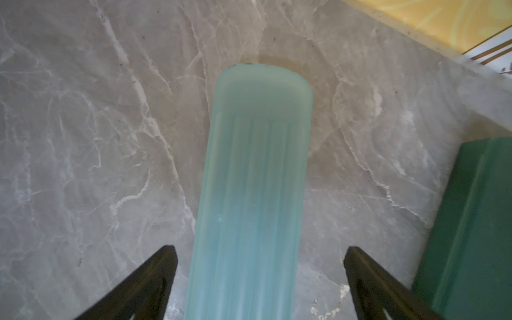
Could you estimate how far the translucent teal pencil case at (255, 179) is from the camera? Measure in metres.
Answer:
0.147 m, roughly.
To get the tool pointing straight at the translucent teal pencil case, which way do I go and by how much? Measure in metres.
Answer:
Move 0.002 m to the left and 0.005 m up.
